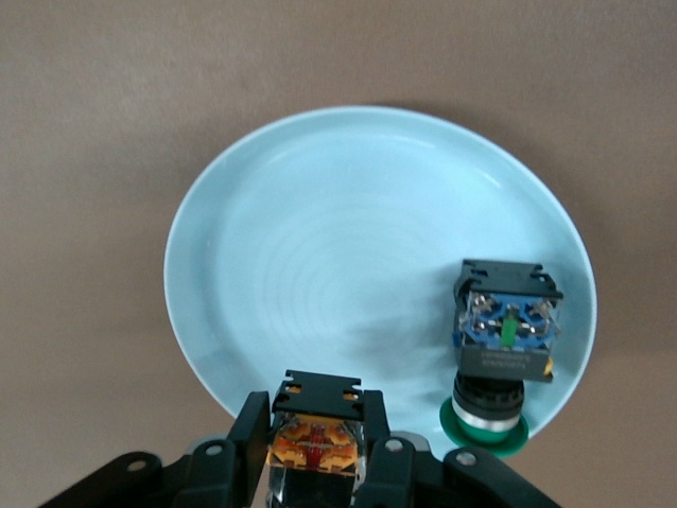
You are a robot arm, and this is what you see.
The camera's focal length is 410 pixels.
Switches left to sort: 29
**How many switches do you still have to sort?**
29 switches

**For this image, determine the depth of the orange switch at (316, 437).**
5.7 inches

**What distance is the spot at pixel (36, 169) from the camera at?**
7.9 inches

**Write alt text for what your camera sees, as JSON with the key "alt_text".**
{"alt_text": "A black robot gripper holds a switch with an orange base at the edge of a light blue plate, where a green-capped switch with a blue base lies."}

**hey which is further back, the spot at pixel (538, 418) or the spot at pixel (535, 285)**
the spot at pixel (538, 418)

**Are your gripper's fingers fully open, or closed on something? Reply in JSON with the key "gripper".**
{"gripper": "closed on something"}

**I need to know which is nearer the camera, the spot at pixel (516, 47) or the blue plate at (339, 256).**
the spot at pixel (516, 47)

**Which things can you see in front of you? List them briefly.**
plate, two switches, gripper fingers, brown surface

